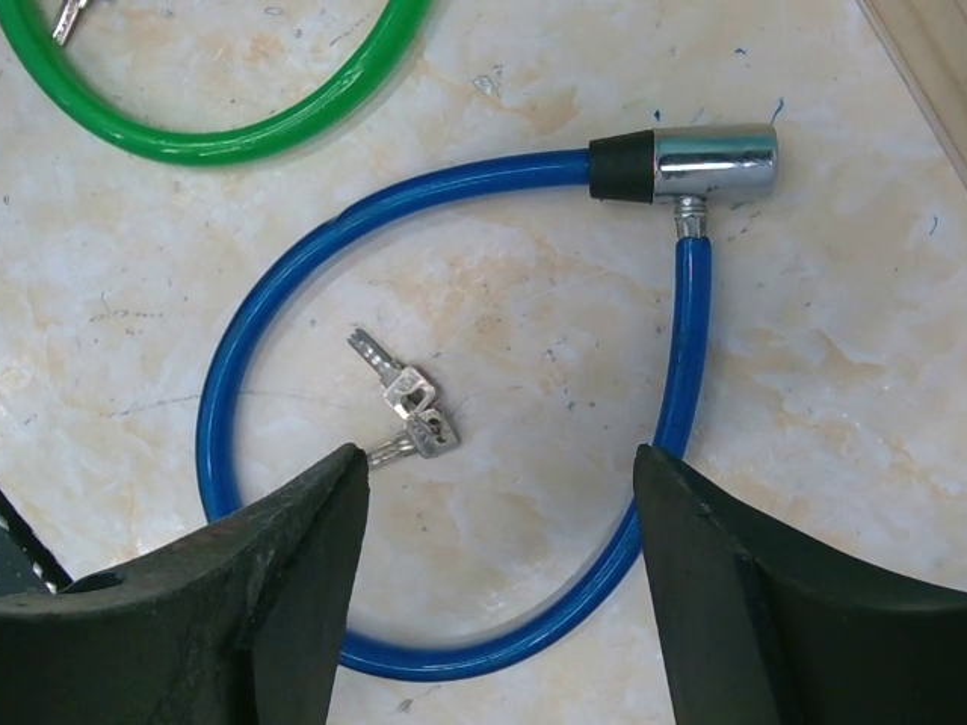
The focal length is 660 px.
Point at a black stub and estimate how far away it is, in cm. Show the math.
Position in the image: (623, 154)
Edge pixels: (621, 135), (621, 200)
Apparent size = 200 - 135 = 65 px
Real size ≈ 2.1 cm
Depth = focal length × real size / apparent size = 660 × 2.1 / 65 = 21.3 cm
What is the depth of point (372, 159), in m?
0.246
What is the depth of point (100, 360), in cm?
26.6
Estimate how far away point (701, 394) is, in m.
0.240
